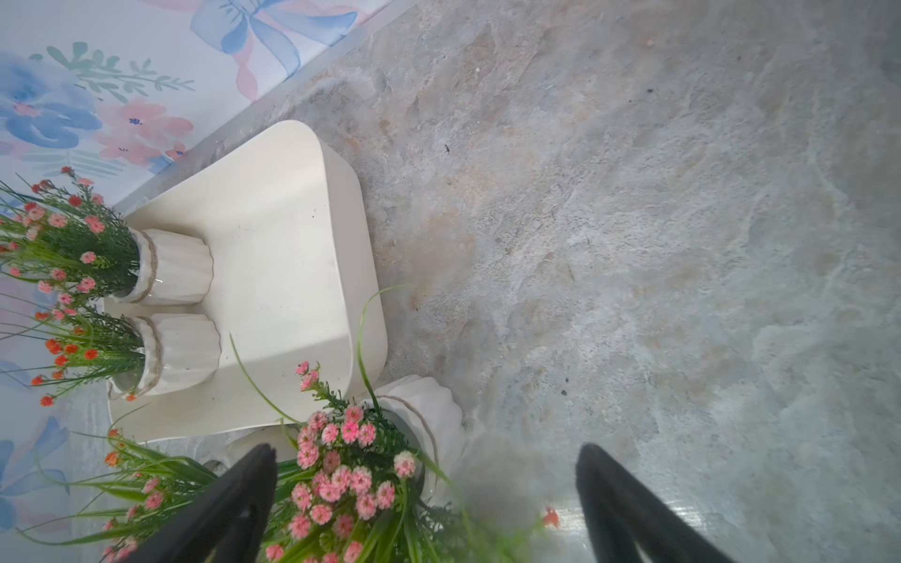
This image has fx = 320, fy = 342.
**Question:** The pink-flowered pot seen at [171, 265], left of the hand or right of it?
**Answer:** left

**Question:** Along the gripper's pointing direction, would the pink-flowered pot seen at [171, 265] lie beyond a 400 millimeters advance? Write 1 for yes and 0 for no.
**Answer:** 0

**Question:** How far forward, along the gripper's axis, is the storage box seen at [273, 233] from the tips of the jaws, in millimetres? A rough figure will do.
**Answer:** 318 millimeters

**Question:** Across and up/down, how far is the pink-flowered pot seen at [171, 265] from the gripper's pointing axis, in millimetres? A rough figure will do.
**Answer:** 319 millimeters left, then 67 millimeters down

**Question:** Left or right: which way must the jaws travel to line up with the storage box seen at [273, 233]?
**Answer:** left

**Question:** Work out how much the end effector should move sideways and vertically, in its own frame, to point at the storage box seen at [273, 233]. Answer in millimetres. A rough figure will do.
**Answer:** 202 millimeters left, then 40 millimeters down

